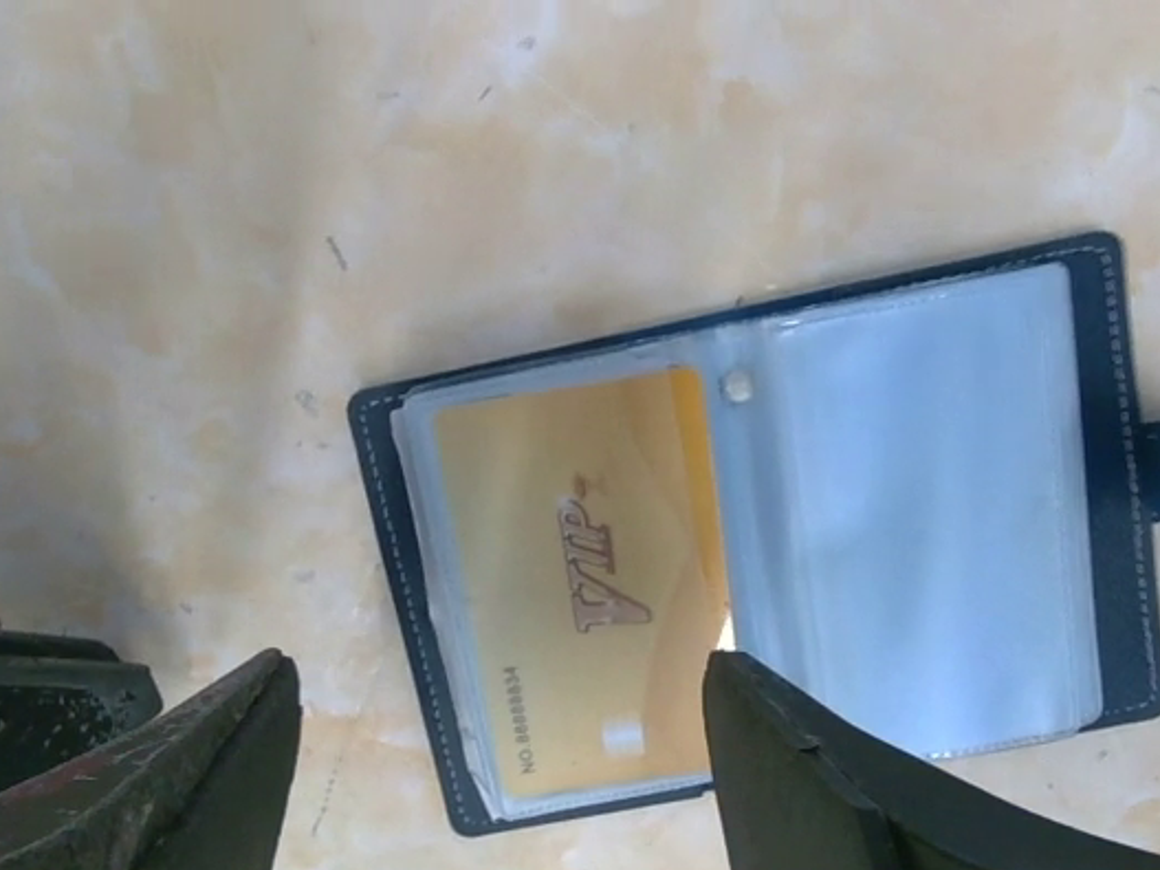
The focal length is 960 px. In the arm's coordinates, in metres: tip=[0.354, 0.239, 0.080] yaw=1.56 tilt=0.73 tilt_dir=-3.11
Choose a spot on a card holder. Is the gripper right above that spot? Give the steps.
Card holder: pixel (857, 461)
Spot straight below the gripper: (520, 598)
Offset right in the image ≈ 0.069 m
Offset up in the image ≈ 0.029 m
Image right, in the arm's axes = (cos(yaw), sin(yaw)) = (cos(1.56), sin(1.56)) = (0.011, 1.000)
Image up, in the arm's axes = (-sin(yaw), cos(yaw)) = (-1.000, 0.011)
Move = offset right * image right + offset up * image up = 0.069 * (0.011, 1.000) + 0.029 * (-1.000, 0.011) = (-0.028, 0.069) m
Target = tip + move = (0.354, 0.239) + (-0.028, 0.069) = (0.326, 0.308) m
Length of the move = sqrt((-0.028)^2 + 0.069^2) = 0.074 m
Lined up (within 0.02 m)? 0.074 >= 0.02, so no
